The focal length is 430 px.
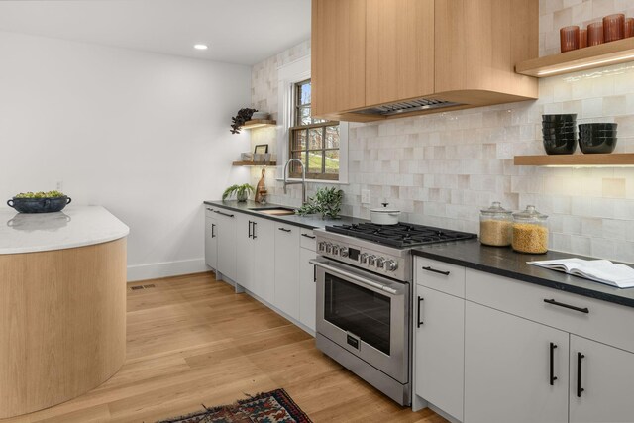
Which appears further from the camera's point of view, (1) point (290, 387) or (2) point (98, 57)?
(2) point (98, 57)

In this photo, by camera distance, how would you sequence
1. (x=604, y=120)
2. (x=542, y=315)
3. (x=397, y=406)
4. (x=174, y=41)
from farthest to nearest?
(x=174, y=41), (x=397, y=406), (x=604, y=120), (x=542, y=315)

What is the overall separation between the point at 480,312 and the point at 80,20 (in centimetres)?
415

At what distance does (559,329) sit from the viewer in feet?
5.31

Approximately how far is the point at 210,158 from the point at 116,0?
225cm

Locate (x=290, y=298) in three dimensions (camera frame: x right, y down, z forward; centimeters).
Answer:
(-21, 71, 350)

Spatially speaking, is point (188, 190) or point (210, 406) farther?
point (188, 190)

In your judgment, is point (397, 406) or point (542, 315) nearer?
point (542, 315)

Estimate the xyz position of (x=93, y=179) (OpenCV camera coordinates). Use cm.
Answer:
(-246, -35, 476)

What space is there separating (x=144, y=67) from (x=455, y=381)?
15.2ft

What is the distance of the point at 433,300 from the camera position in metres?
2.17

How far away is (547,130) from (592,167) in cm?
28

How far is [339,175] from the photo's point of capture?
385 cm

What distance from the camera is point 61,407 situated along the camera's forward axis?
2381mm

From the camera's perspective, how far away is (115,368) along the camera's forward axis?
9.09ft

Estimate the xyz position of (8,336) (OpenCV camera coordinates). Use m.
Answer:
(-1.62, 0.65, 2.26)

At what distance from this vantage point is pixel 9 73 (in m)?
4.29

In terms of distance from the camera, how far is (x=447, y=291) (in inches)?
82.1

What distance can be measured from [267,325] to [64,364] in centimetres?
158

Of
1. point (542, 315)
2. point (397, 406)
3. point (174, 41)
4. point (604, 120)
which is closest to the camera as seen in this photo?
point (542, 315)

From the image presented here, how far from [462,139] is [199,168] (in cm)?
357

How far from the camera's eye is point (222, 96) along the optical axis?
5465 millimetres

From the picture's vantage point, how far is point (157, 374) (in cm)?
277
